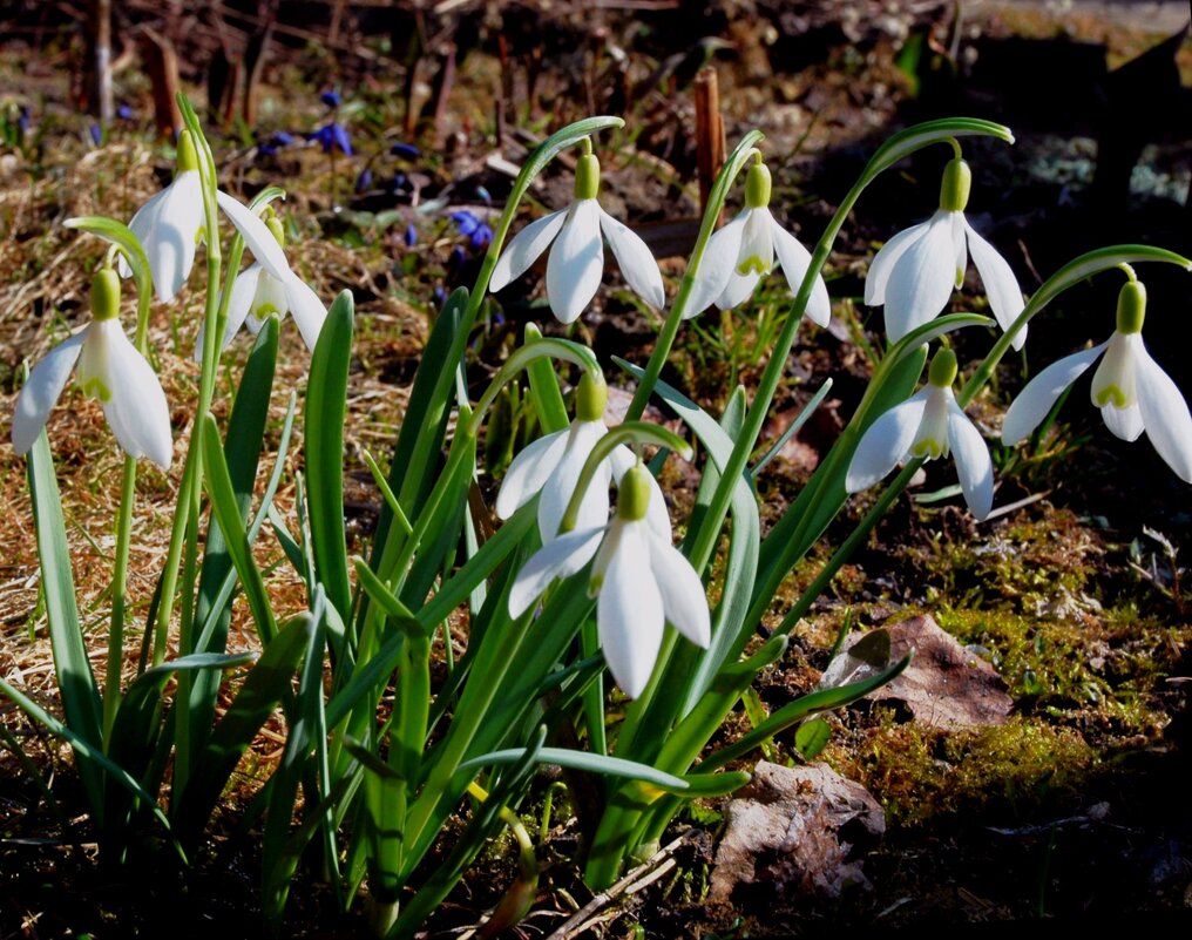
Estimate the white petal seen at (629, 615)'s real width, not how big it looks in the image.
0.4 in.
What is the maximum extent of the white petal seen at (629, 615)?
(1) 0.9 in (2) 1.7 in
1
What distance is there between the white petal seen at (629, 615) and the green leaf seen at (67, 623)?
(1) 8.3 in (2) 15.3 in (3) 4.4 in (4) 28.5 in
3
